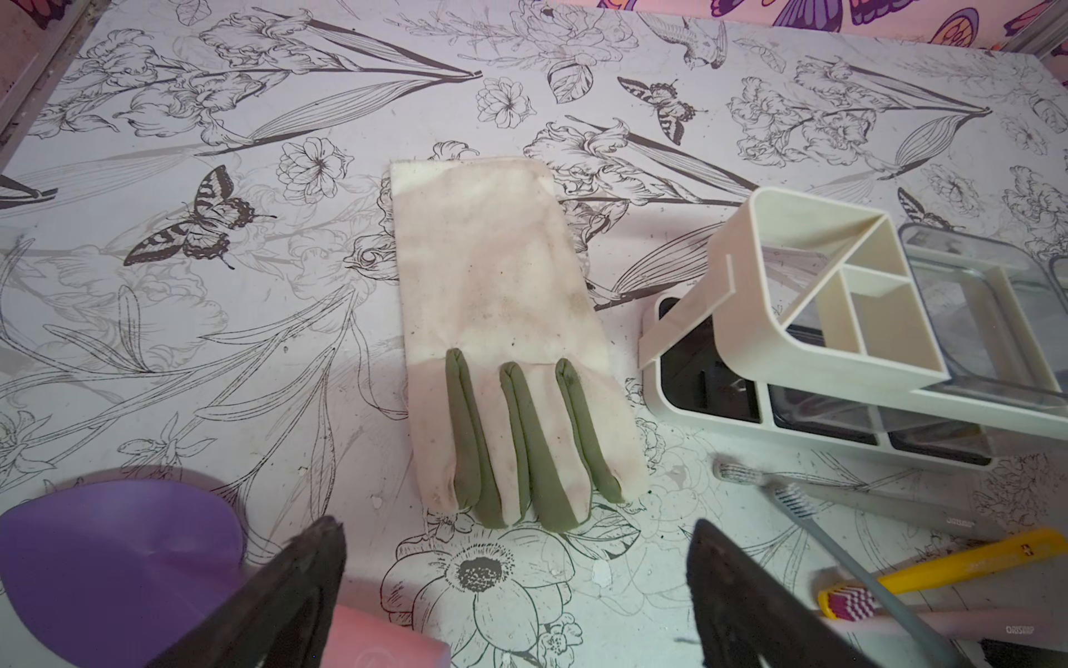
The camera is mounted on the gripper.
**length the beige cloth near (498, 288) please
Reply in plain English.**
Around 240 mm, longest side.

**Distance from the grey toothbrush near (833, 543) to the beige cloth near (498, 288)? Reply in plain English.**
It's about 250 mm.

**Grasp planning: width of the beige cloth near (498, 288)? Reply in plain English.**
About 130 mm.

